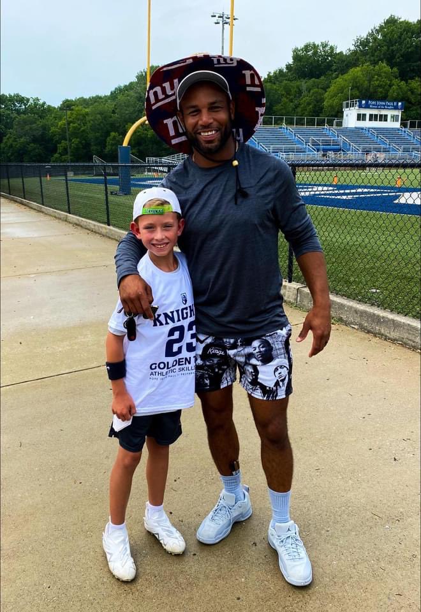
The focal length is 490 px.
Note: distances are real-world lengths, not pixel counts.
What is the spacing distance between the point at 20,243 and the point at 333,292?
6.78 metres

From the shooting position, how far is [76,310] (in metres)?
5.43

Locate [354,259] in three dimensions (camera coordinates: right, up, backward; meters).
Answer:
(2.06, 0.66, -6.96)

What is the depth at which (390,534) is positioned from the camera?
221cm

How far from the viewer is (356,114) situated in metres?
69.4

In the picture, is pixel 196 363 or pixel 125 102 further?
pixel 125 102

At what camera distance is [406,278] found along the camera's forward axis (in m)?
5.74

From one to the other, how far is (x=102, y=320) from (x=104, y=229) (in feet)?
17.7

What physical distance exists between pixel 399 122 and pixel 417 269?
75.3 meters

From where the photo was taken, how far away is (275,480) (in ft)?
6.83

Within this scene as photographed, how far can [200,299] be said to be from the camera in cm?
197

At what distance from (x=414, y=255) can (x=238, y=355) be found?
5.95 m

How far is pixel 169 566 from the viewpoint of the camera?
208 cm

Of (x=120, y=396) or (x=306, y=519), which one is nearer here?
(x=120, y=396)

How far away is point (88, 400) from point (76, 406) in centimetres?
11

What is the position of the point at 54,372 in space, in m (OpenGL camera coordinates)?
(-1.25, -0.53, -3.92)

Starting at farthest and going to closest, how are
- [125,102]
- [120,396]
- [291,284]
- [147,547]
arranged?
1. [125,102]
2. [291,284]
3. [147,547]
4. [120,396]

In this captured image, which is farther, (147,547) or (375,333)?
(375,333)

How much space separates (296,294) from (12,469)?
3429mm

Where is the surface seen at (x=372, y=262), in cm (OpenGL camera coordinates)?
(224, 61, -677)

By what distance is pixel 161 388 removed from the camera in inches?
74.2

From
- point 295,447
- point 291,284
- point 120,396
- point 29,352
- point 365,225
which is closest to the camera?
point 120,396

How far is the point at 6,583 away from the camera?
2.01m
